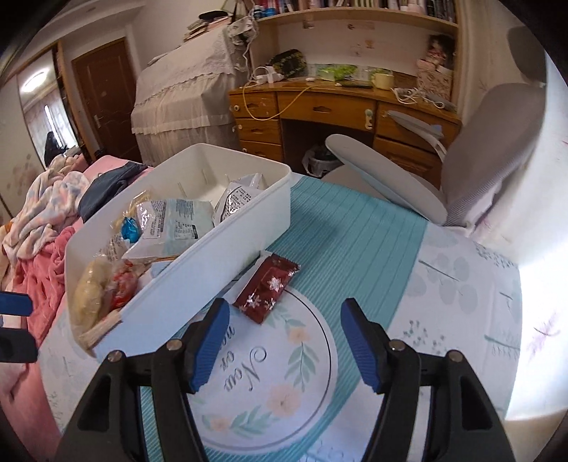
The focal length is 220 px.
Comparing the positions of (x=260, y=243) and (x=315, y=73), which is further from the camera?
(x=315, y=73)

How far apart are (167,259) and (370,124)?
866mm

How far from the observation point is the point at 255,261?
26.3 cm

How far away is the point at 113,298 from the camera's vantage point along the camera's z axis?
0.151 meters

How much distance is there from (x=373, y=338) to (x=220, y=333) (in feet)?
0.241

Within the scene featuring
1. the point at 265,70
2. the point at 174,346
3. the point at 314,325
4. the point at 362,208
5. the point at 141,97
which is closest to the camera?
the point at 174,346

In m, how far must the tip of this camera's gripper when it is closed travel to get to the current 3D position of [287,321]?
0.095

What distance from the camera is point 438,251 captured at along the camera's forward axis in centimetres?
24.3

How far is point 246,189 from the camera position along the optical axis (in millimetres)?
252

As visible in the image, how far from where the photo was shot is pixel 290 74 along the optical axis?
105.5 centimetres

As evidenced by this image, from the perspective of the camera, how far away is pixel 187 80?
1.045 m

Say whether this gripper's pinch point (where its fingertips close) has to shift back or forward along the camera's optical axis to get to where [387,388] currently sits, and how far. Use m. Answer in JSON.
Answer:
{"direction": "back", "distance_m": 0.072}

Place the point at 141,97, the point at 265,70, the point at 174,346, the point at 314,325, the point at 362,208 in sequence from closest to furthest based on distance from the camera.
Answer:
1. the point at 174,346
2. the point at 314,325
3. the point at 362,208
4. the point at 265,70
5. the point at 141,97

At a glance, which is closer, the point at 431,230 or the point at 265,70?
the point at 431,230

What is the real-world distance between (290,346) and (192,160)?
352 millimetres

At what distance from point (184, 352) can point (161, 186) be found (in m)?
0.351

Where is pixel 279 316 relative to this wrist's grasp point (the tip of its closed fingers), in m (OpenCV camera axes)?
(-0.007, 0.039, 0.090)

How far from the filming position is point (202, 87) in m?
0.986

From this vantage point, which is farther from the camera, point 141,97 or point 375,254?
point 141,97

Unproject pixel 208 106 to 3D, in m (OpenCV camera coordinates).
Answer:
(-0.452, -0.819, 1.040)

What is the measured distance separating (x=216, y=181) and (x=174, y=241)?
0.194 metres

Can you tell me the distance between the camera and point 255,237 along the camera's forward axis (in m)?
0.239

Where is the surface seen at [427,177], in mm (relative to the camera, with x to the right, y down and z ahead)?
(598, -285, 740)

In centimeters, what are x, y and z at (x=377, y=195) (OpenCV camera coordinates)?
(15.4, -8.3, 33.4)

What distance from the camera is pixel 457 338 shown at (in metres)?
0.167

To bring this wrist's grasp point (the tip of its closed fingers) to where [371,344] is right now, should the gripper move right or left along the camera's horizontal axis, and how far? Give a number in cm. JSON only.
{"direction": "right", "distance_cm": 3.4}

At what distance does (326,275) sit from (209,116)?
1.263 meters
